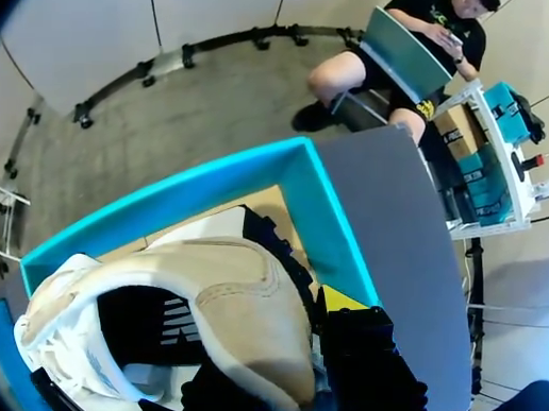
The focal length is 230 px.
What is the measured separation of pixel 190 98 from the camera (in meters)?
1.17

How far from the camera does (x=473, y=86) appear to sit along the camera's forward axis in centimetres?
66.9

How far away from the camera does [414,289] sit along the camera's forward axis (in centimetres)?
33.8

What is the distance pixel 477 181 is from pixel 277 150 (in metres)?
1.28

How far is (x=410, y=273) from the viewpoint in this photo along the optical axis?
0.34 metres

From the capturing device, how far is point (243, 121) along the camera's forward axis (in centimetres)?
119.0

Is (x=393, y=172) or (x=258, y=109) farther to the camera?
(x=258, y=109)

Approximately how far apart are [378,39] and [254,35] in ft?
3.47

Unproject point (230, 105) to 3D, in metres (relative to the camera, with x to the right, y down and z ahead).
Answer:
(-0.270, -0.576, 1.197)

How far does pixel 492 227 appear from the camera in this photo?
77.7 cm

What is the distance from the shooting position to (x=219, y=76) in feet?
4.02

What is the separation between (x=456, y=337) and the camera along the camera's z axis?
1.093 ft

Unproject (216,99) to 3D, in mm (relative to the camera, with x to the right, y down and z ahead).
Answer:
(-359, -622, 1193)

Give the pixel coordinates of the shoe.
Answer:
(217, 306)

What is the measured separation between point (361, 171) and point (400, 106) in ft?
2.04

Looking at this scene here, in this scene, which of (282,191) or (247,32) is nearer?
(282,191)

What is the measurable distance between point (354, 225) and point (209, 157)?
3.135 ft

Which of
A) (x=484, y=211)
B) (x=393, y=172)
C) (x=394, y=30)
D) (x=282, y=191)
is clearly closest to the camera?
(x=282, y=191)
